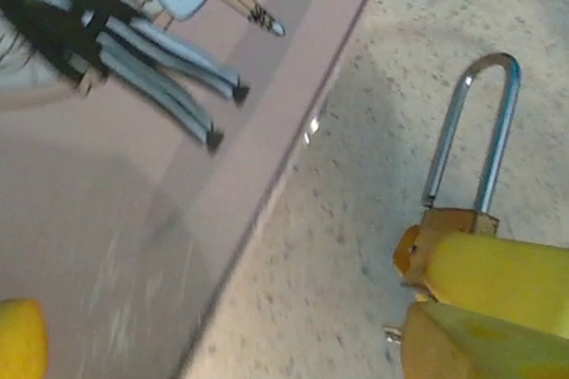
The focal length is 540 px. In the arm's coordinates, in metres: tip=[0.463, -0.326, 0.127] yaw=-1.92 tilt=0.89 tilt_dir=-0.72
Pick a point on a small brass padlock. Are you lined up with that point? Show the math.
Small brass padlock: at (419, 240)
Where the gripper would land if it went straight down: (173, 328)
Gap right in the picture ≈ 0.080 m
Gap up in the picture ≈ 0.025 m
Picture right, in the arm's axes = (cos(yaw), sin(yaw)) = (cos(-1.92), sin(-1.92)) = (-0.342, -0.940)
Picture up, in the arm's axes = (-sin(yaw), cos(yaw)) = (0.940, -0.342)
Move = gap right * picture right + gap up * picture up = 0.080 * (-0.342, -0.940) + 0.025 * (0.940, -0.342) = (-0.004, -0.084) m
New position = tip + move = (0.463, -0.326) + (-0.004, -0.084) = (0.459, -0.410) m
Distance to move = sqrt((-0.004)^2 + (-0.084)^2) = 0.084 m
Lined up (within 0.02 m)? 0.084 >= 0.02, so no
